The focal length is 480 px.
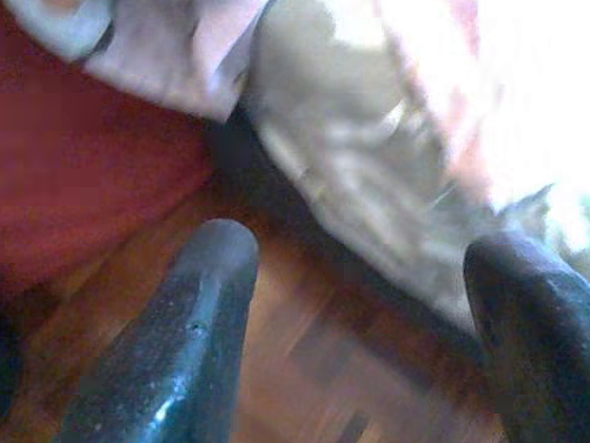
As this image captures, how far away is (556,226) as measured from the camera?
14.22 inches

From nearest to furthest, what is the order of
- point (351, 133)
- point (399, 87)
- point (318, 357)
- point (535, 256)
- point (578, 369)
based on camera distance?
point (578, 369), point (535, 256), point (399, 87), point (351, 133), point (318, 357)

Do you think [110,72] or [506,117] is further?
[110,72]

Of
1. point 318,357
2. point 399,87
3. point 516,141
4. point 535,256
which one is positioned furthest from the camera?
point 318,357

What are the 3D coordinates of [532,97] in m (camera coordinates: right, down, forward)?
(0.175, -0.092, 0.337)

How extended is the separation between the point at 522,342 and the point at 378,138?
0.340 m

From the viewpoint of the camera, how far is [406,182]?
0.410 metres

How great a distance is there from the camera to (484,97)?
0.341 metres

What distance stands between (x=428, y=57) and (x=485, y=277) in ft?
0.999

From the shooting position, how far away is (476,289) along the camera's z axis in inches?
3.82

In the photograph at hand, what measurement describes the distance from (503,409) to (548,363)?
0.89 inches

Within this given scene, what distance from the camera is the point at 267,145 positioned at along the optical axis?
0.531 m

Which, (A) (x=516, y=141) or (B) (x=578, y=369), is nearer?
(B) (x=578, y=369)

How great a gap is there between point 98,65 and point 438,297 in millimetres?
396

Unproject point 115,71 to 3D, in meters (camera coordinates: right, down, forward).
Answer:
(-0.154, -0.129, 0.419)

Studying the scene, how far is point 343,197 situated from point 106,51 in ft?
0.812

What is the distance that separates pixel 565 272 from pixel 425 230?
0.372 meters

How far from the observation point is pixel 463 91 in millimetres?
346

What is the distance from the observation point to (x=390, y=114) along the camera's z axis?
1.249 feet

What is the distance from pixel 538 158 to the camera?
332 mm

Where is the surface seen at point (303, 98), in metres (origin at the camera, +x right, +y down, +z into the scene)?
(0.008, -0.110, 0.425)

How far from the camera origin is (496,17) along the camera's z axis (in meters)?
0.346
